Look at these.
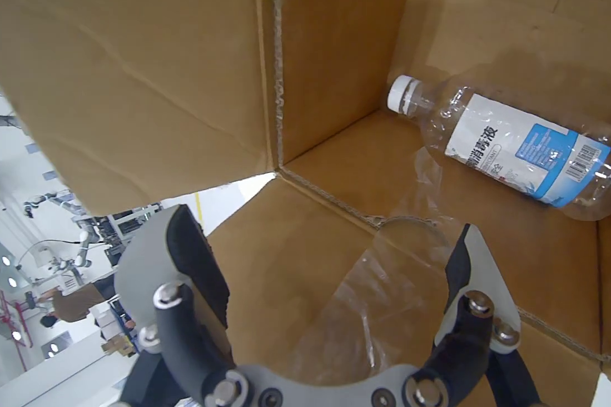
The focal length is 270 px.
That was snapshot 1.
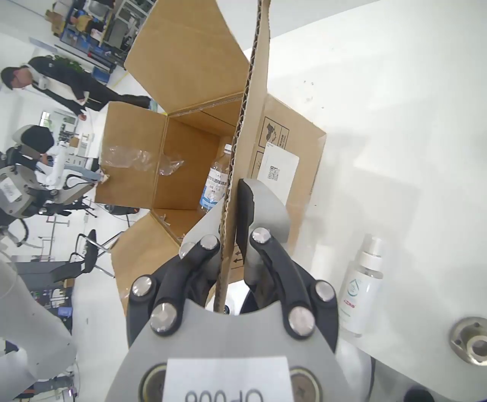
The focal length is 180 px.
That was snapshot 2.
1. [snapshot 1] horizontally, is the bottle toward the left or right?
Right.
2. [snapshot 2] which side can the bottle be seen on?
Right.
